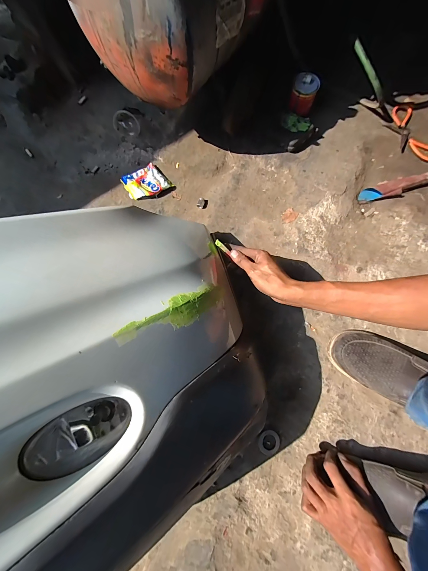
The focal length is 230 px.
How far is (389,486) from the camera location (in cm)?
39.9

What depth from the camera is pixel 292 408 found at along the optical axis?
0.497 metres

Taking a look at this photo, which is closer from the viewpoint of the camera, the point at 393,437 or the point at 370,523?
the point at 370,523

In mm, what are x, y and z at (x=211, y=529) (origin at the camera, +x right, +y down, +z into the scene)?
(-4, 442, 433)

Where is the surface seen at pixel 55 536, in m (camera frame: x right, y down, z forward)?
(-0.122, 0.194, 0.185)

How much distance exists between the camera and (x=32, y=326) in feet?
0.731

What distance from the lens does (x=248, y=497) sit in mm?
453

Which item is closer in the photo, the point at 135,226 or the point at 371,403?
the point at 135,226

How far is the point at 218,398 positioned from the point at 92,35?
2.278 ft

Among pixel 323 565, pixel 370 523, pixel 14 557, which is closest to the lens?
pixel 14 557

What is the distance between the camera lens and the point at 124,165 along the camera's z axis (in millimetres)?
689

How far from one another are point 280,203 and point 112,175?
0.493 metres

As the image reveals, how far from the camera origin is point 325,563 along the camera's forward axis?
16.48 inches

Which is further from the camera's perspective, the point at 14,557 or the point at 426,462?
the point at 426,462

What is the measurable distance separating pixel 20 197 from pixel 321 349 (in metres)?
0.889

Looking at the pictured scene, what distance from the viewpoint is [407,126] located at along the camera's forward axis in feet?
2.214

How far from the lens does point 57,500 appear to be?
0.206 m

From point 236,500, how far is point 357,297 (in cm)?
43.4

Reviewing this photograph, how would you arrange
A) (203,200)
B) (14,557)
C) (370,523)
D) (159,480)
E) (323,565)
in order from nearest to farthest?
1. (14,557)
2. (159,480)
3. (370,523)
4. (323,565)
5. (203,200)

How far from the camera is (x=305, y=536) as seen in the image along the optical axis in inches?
16.93

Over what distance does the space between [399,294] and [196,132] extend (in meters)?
0.698

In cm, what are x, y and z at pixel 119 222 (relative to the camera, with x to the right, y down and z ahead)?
(-15.8, -10.7, 39.2)

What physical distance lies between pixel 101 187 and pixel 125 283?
0.511 metres
